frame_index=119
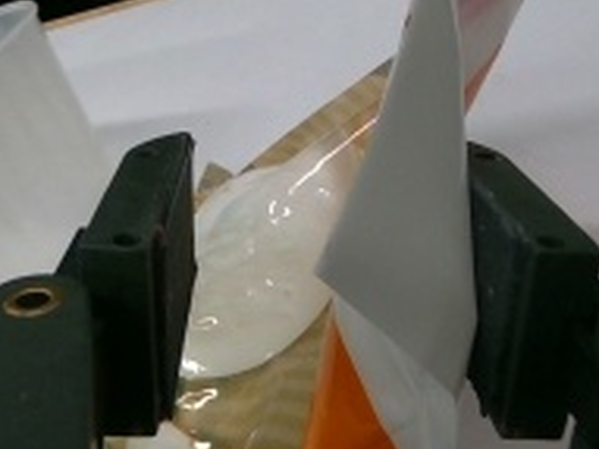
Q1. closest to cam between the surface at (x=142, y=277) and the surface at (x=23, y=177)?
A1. surface at (x=142, y=277)

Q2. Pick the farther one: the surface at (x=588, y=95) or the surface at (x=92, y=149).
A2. surface at (x=92, y=149)

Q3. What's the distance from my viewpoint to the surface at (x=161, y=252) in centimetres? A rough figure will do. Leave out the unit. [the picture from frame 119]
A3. 8

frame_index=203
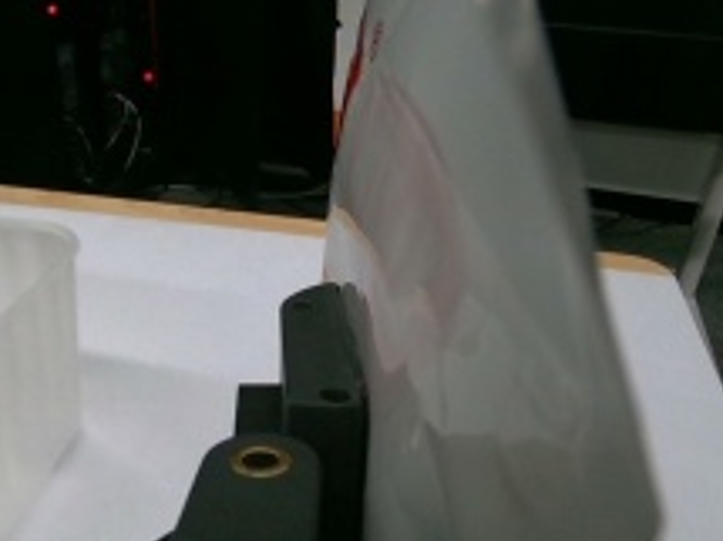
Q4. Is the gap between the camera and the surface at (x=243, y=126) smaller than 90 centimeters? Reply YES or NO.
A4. NO

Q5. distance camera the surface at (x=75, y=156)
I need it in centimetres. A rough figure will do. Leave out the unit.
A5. 177

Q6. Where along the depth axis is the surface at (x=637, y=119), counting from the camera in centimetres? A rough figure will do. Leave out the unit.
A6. 166

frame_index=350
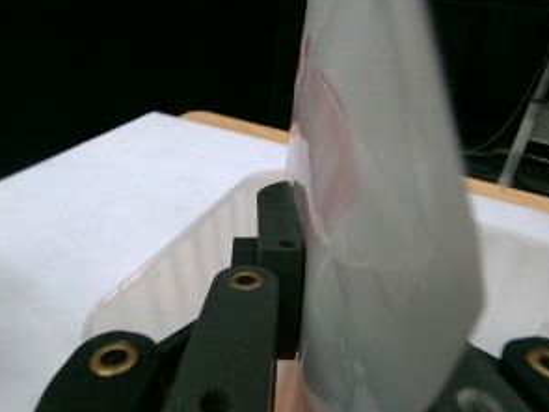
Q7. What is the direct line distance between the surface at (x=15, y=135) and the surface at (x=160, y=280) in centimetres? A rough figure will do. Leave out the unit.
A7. 107

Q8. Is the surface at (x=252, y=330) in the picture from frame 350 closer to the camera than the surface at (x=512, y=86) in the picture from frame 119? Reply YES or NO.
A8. YES

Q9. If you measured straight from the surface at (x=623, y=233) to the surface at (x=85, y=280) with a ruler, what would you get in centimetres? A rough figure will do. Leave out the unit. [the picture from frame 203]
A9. 181

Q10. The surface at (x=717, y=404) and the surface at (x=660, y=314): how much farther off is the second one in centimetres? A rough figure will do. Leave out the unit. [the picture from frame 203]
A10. 7

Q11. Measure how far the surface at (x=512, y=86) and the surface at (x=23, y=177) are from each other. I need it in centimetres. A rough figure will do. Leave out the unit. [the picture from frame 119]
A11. 19

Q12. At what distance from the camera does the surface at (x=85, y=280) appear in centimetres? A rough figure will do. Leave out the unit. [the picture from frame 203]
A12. 42

